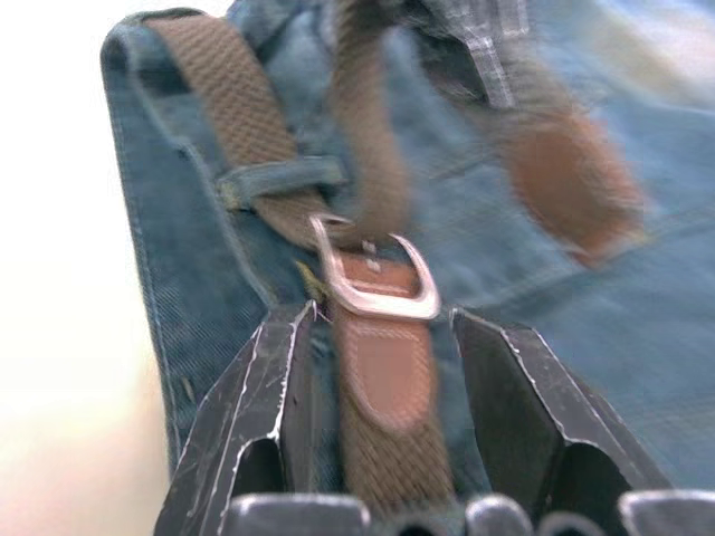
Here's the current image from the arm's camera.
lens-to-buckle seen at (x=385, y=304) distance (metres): 0.134
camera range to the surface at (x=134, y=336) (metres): 0.139
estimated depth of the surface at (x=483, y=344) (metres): 0.084
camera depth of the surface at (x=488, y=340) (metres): 0.082
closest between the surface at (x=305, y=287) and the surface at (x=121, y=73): surface at (x=305, y=287)
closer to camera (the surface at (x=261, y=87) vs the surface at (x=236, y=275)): surface at (x=236, y=275)
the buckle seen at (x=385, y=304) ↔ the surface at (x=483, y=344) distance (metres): 0.052
